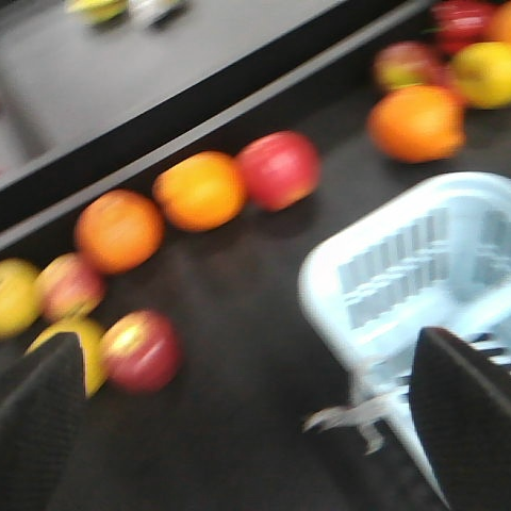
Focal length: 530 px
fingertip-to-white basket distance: 16.1 inches
